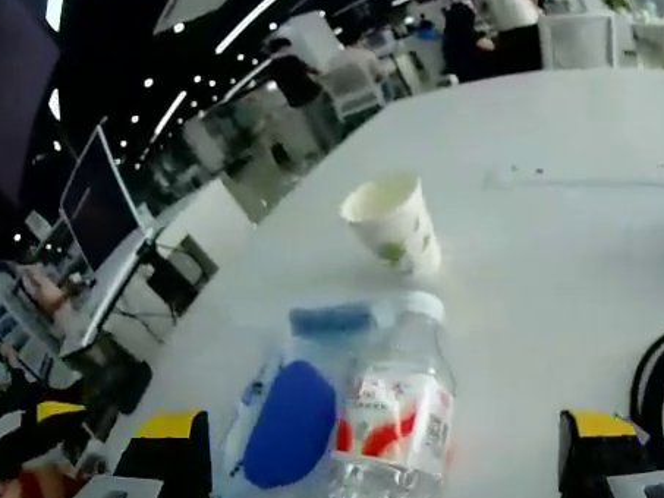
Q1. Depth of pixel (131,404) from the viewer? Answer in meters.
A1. 0.367

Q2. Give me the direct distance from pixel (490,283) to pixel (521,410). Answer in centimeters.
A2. 10.6

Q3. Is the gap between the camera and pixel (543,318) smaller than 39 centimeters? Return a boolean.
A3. true

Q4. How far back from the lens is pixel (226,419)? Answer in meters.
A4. 0.254

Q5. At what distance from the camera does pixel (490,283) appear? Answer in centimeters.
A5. 21.5

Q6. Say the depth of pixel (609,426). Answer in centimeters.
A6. 5.7

